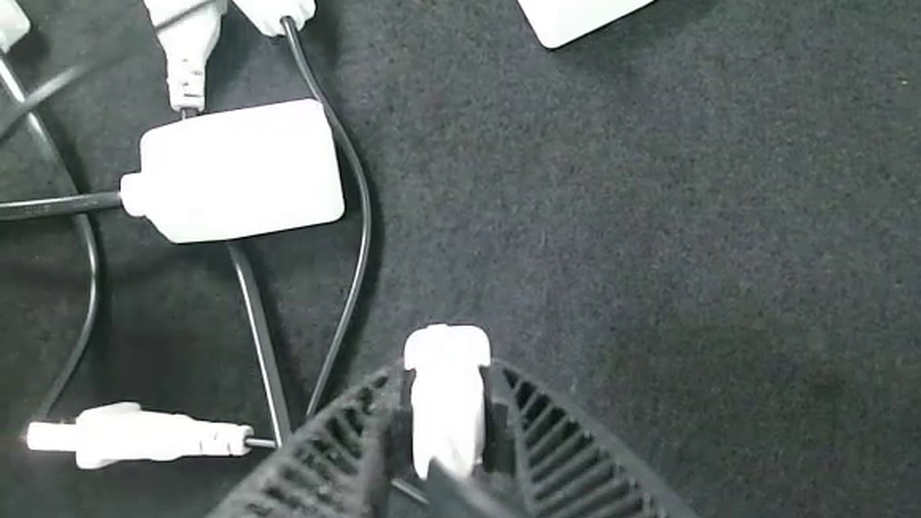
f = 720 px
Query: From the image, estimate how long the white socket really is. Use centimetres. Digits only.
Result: 5.6
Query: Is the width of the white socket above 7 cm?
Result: no
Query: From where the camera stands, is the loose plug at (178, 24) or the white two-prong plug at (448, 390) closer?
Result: white two-prong plug
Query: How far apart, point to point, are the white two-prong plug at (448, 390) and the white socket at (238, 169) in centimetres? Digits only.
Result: 10.0
